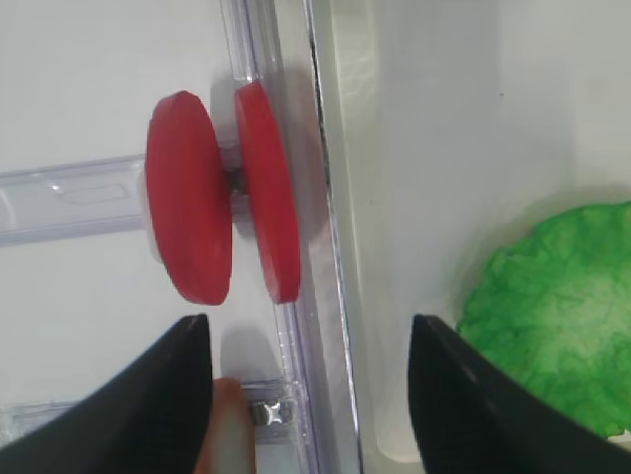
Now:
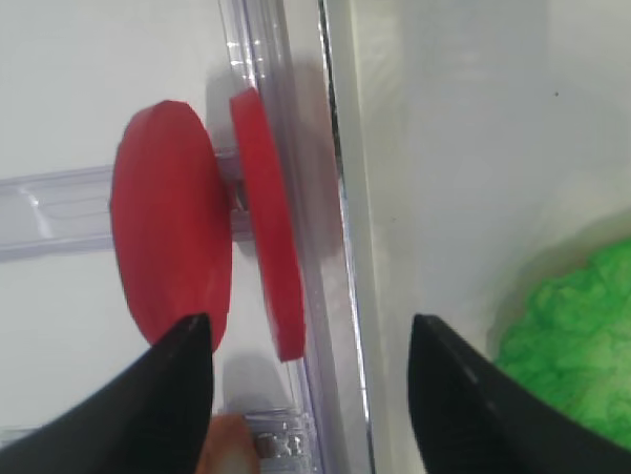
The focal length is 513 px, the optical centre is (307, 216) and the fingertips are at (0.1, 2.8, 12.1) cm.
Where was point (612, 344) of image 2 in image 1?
[558, 304]
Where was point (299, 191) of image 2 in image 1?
[290, 179]
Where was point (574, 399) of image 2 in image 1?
[530, 356]
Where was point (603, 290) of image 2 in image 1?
[547, 256]
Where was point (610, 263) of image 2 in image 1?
[551, 233]
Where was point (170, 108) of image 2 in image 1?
[186, 99]
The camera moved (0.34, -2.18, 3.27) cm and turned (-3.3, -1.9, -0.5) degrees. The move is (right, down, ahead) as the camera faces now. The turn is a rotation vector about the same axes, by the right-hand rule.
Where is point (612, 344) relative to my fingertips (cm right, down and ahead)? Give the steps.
Match in image 1: (558, 304)
Lens distortion: small
Corrected for the turn = (558, 304) rotated by (3.3, 1.9, 0.5) degrees = (577, 277)
Shift in y = 277 - 344 = -67 px
Pixels from centre = 277 - 216 = 61 px
Depth = (focal length × move down - pixels from centre × move ahead) / shift = (513 × (-2.18) - 61 × 3.27) / (-67) = (-1118.34 - 199.47) / (-67) = -1317.81 / (-67) = 19.7 cm
Right of the camera ≈ 11.6 cm
Down from the camera ≈ 4.8 cm
Offset = (right, down, depth) - fingertips = (11.6, 4.8, 19.7) - (0.1, 2.8, 12.1) = (11.5, 2.0, 7.6) cm
Between the fingers? no
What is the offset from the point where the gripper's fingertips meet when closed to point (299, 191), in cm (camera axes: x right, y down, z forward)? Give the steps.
Match in image 1: (290, 179)
Lens distortion: small
Corrected for the turn = (290, 179) rotated by (3.3, 1.9, 0.5) degrees = (307, 149)
Shift in y = 149 - 191 = -42 px
Pixels from centre = 149 - 216 = -67 px
Depth = (focal length × move down - pixels from centre × move ahead) / shift = (513 × (-2.18) - (-67) × 3.27) / (-42) = (-1118.34 - (-219.09)) / (-42) = -899.25 / (-42) = 21.4 cm
Right of the camera = (x - centre x) × depth / focal length = (299 - 307) × 21.4 / 513 = -0.3 cm
Down from the camera = (y - centre y) × depth / focal length = (191 - 216) × 21.4 / 513 = -1.0 cm
Offset = (right, down, depth) - fingertips = (-0.3, -1.0, 21.4) - (0.1, 2.8, 12.1) = (-0.4, -3.8, 9.3) cm
Between the fingers? no
